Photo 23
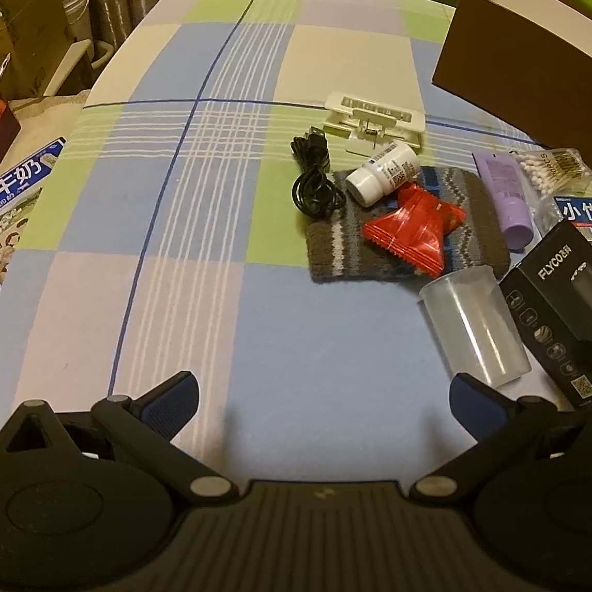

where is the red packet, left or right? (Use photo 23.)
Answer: right
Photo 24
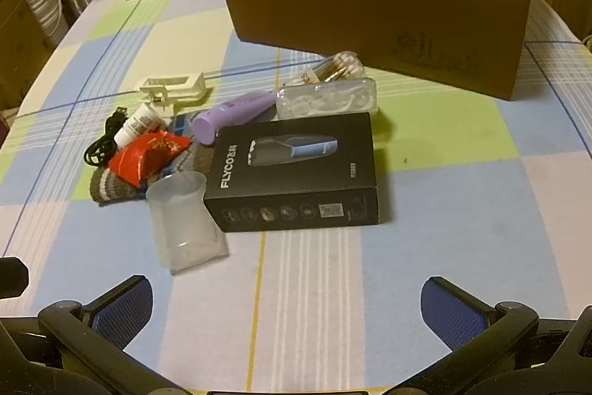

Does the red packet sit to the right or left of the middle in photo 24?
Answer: left
